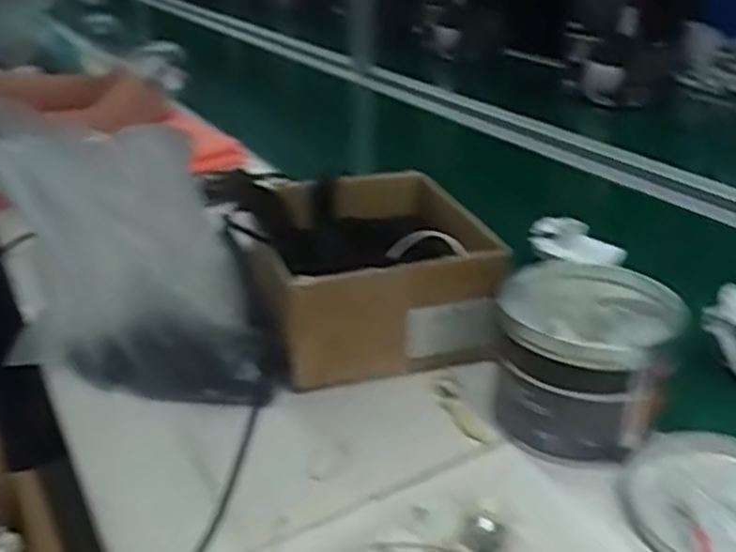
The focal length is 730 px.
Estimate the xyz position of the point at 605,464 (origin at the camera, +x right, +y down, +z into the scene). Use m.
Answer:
(0.167, 0.132, 0.516)

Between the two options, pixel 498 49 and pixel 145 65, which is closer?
pixel 145 65

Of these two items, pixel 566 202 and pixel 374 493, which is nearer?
pixel 374 493

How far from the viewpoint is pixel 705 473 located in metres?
0.491

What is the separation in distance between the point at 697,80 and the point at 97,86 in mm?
1171

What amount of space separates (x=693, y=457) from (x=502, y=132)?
1141 millimetres

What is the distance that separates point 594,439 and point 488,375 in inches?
4.59

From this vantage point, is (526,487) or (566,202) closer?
(526,487)

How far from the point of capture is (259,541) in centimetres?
46.0

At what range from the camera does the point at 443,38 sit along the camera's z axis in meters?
1.833

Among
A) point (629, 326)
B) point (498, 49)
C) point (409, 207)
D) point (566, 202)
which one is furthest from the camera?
point (498, 49)

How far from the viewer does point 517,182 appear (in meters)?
1.585

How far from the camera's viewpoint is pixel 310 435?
552 millimetres

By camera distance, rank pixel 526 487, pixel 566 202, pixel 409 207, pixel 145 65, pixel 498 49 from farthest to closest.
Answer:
pixel 498 49
pixel 566 202
pixel 145 65
pixel 409 207
pixel 526 487

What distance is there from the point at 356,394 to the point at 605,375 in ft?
0.661

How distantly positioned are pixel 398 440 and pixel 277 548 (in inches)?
4.90

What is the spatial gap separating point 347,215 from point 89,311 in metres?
0.253

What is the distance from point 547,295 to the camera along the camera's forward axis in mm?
585

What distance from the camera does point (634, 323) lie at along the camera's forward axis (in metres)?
0.586

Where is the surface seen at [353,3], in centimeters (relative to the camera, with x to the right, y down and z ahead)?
(-3.5, -66.2, 178.4)

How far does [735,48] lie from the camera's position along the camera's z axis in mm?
1551

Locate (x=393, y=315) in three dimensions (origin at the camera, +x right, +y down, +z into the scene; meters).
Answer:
(0.021, 0.032, 0.592)

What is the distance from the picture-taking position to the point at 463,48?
183.2cm
